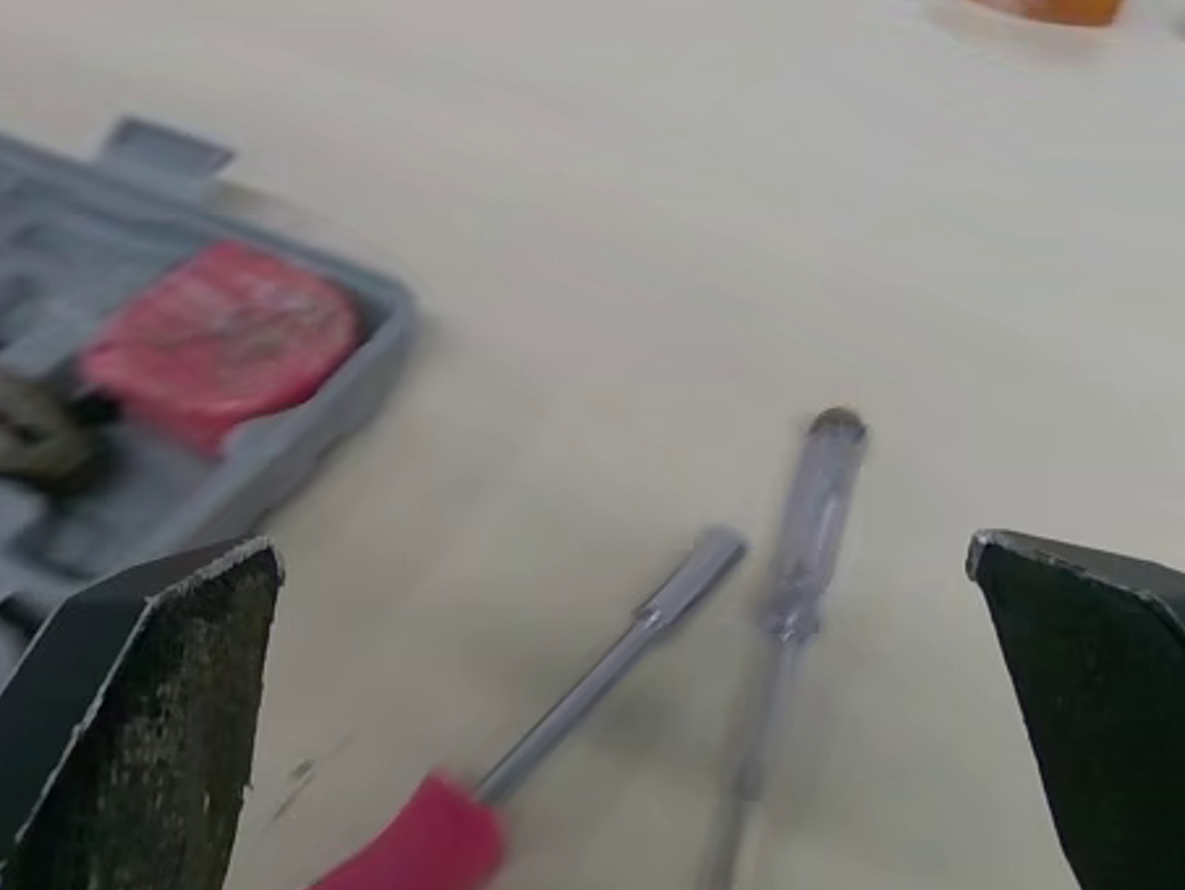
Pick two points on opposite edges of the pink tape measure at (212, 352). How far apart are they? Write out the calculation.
Physical size ≈ 5.9 cm
Opposite edges: (128, 412), (323, 276)
Apparent size = sqrt((323 - 128)^2 + (412 - 276)^2) = 238 px
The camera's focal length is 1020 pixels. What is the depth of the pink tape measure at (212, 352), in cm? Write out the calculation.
Distance = focal length * physical size / apparent size = 1020 * 5.9 / 238 = 25.3 cm
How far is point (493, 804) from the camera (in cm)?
18.8
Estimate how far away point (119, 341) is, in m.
0.239
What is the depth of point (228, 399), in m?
0.227
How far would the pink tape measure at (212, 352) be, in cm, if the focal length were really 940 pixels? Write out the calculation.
Distance = focal length * physical size / apparent size = 940 * 5.9 / 238 = 23.3 cm
